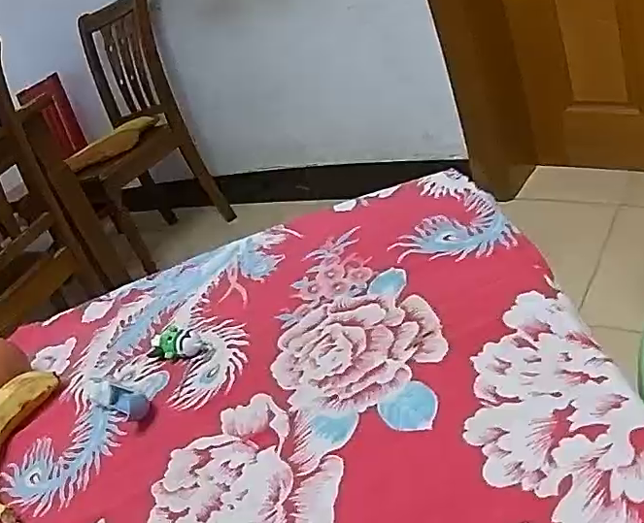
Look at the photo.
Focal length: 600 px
Question: Camera distance of the spot at (264, 216)?
Answer: 2.06 metres

Question: What is the distance between the spot at (222, 345) and the spot at (475, 371), measured point to point?
Answer: 0.19 metres

Question: What depth would a depth sensor at the camera report for the spot at (475, 371)?
Answer: 0.32 metres

Question: Is the spot at (127, 202) or is the spot at (243, 25) the farther one from the camera?
Answer: the spot at (127, 202)

Question: Looking from the camera, how much further away is the spot at (94, 99) than the spot at (222, 345)?
Answer: 1.83 metres

